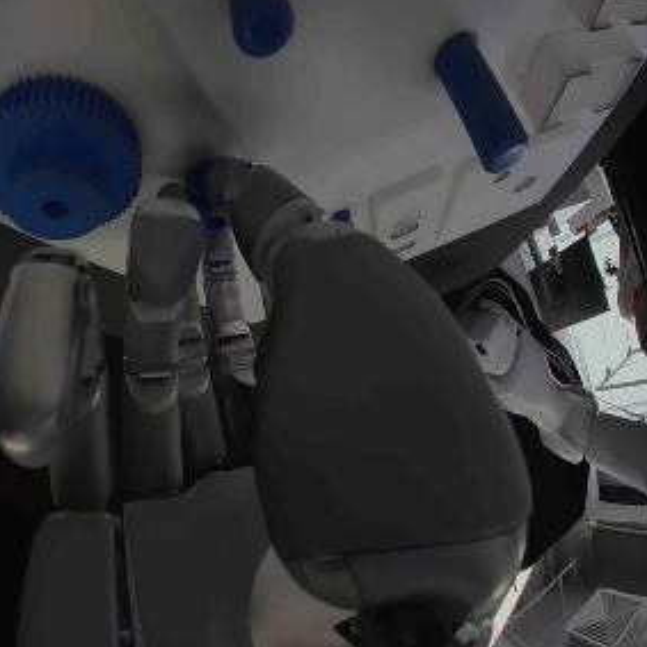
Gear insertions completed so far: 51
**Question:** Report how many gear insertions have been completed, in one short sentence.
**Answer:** 51 gear insertions have been completed.

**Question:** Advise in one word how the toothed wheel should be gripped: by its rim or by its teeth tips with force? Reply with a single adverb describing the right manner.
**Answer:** Gently

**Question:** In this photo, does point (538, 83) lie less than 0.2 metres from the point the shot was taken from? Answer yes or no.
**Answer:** yes

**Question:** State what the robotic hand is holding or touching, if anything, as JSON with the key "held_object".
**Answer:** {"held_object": "small blue part"}

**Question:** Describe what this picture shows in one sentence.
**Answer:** A grey robotic hand reaches toward a white board fitted with a blue gear and blue pegs, with part of a white robot arm and a bright room in the background.

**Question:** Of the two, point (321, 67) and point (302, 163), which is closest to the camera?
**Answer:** point (321, 67)

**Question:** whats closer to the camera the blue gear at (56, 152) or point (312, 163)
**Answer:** the blue gear at (56, 152)

